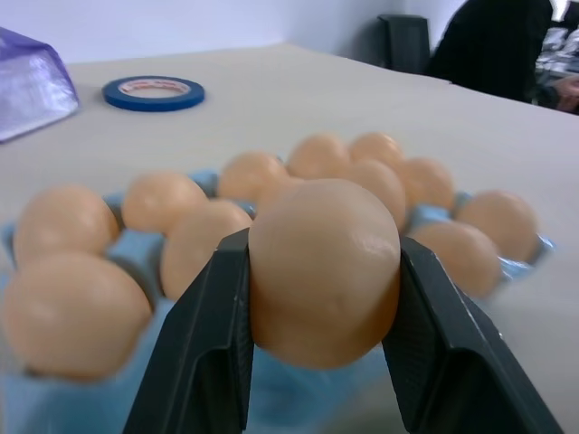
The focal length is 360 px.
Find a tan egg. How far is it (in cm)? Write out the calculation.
Pixel: (324, 246)
Edges: (251, 273), (397, 273)
Size in pixels = 397 - 251 = 146 px
Real size ≈ 3.1 cm
Depth = focal length × real size / size in pixels = 360 × 3.1 / 146 = 7.6 cm
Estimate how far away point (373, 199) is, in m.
0.086
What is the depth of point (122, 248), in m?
0.149
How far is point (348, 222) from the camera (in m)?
0.076
